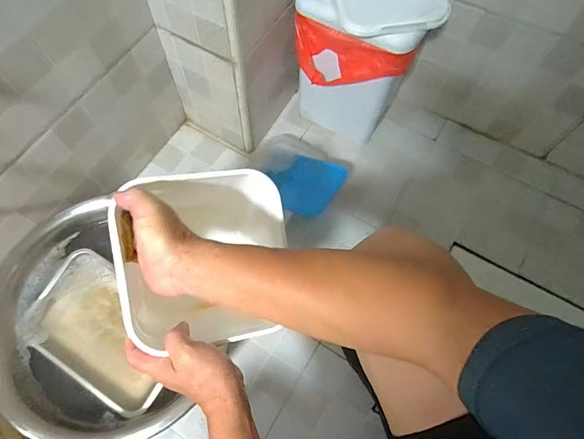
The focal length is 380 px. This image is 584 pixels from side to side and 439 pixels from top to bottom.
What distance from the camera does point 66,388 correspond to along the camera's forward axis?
0.65 metres

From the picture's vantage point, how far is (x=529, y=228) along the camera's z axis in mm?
929

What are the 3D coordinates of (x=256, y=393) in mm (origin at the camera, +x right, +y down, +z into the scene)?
(-78, 364, 769)

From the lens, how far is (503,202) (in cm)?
94.5

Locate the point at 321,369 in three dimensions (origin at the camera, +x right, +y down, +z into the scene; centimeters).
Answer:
(5.8, 31.5, 78.2)

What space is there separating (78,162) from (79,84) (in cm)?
17.4

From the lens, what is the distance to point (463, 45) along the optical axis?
860mm

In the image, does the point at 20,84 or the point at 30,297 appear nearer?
the point at 20,84

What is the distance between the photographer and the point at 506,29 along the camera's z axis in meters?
0.79

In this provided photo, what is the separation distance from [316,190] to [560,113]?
57.6 cm

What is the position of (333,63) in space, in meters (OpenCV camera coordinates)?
(0.082, -0.327, 0.813)

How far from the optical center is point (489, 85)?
0.88 metres

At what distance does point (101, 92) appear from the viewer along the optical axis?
702mm

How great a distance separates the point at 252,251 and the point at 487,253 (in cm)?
75.7

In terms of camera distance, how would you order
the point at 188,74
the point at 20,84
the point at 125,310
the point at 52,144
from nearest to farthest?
the point at 125,310 < the point at 20,84 < the point at 52,144 < the point at 188,74

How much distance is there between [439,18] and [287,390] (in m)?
0.76

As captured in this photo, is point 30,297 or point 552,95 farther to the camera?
point 552,95

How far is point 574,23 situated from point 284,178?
23.95 inches

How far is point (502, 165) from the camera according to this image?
98.0 cm

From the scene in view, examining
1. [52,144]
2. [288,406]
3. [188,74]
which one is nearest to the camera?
[52,144]

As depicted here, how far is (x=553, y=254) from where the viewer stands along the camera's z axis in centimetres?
89.2

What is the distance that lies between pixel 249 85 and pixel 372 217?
420mm

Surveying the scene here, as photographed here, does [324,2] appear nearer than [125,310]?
No
